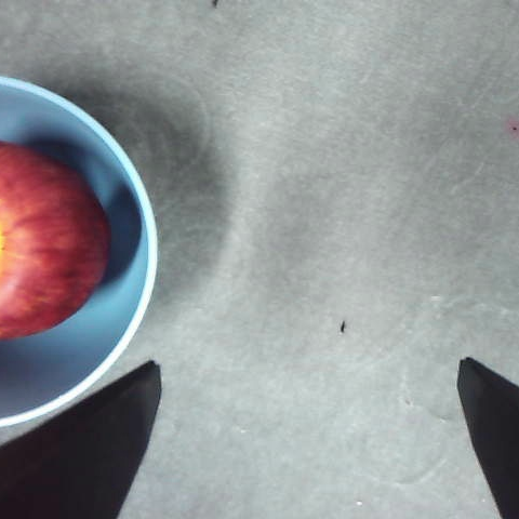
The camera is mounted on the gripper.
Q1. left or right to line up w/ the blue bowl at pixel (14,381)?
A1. left

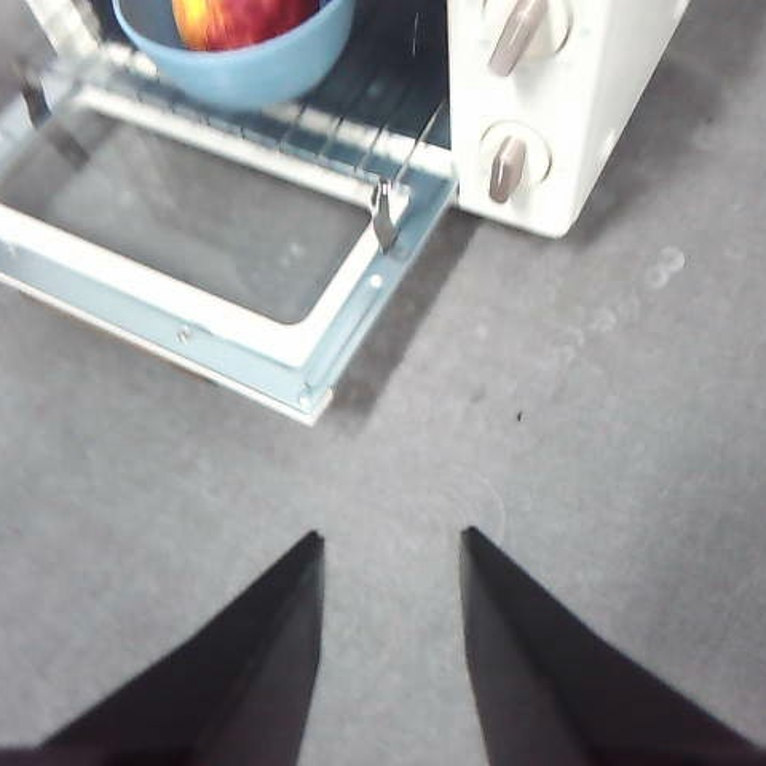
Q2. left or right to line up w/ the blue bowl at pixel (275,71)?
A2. left

